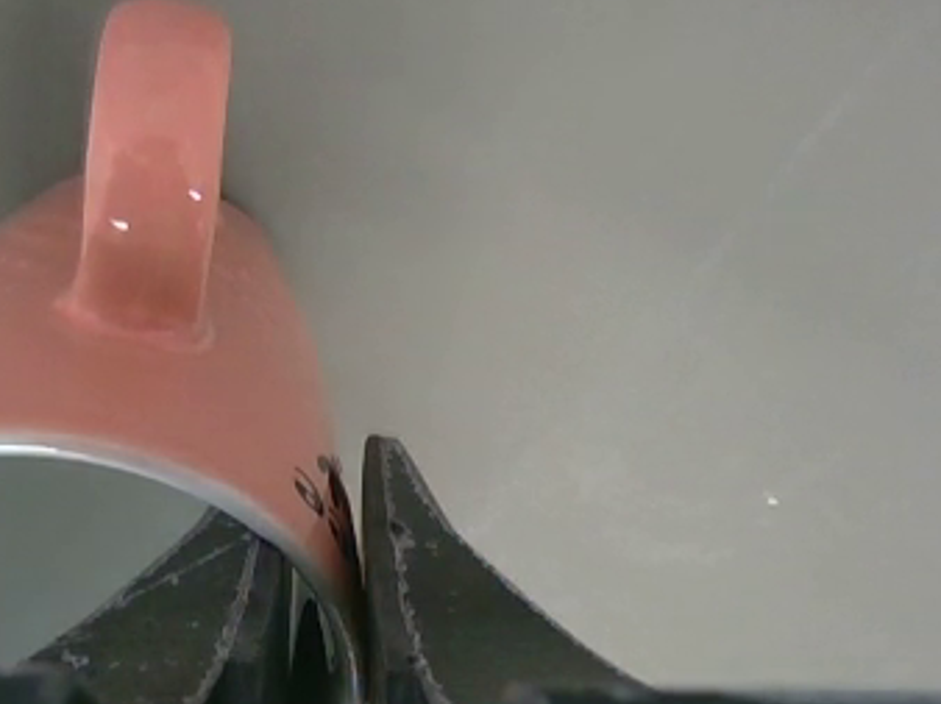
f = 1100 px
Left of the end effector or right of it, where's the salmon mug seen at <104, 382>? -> Left.
